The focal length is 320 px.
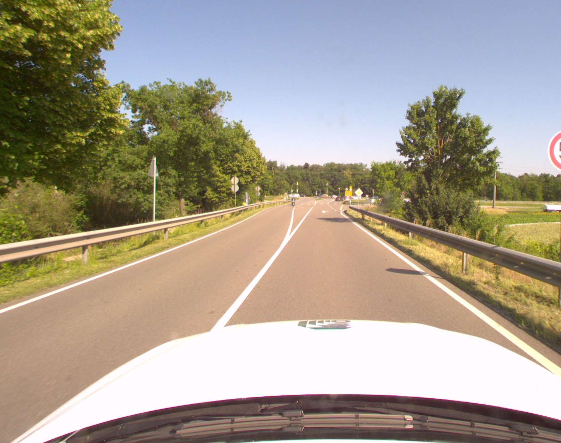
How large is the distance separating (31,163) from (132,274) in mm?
4546

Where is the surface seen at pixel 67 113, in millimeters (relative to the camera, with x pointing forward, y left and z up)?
(9221, 5569, 2879)

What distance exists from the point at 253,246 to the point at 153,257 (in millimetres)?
2944

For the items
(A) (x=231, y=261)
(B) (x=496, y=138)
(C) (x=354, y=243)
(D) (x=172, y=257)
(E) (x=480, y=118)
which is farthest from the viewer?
(E) (x=480, y=118)

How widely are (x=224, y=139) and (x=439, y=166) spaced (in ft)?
42.3

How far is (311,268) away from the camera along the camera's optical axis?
700 cm

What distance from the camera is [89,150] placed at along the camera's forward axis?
10951 mm

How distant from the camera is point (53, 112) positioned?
29.8 ft

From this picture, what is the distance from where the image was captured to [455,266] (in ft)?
21.6

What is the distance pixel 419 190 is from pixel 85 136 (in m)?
14.1

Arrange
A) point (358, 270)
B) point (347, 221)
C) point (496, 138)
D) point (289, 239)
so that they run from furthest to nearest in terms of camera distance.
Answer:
point (347, 221) → point (496, 138) → point (289, 239) → point (358, 270)

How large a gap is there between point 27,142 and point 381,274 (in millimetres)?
9240

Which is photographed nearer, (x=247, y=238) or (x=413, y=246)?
(x=413, y=246)

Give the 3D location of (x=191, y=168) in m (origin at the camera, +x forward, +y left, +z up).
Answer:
(21.54, 5.56, 3.40)

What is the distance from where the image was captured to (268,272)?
6.86 meters

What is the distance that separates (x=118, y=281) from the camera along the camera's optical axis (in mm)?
6681

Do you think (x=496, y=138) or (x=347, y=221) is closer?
(x=496, y=138)

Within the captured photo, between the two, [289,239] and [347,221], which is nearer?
[289,239]

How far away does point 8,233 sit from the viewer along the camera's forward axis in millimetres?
8755

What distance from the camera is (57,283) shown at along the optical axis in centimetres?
660

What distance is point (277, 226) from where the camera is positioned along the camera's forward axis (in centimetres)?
1789

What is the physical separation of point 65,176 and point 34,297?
6895 mm

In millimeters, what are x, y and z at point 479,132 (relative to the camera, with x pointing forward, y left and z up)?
(14081, -9510, 4148)
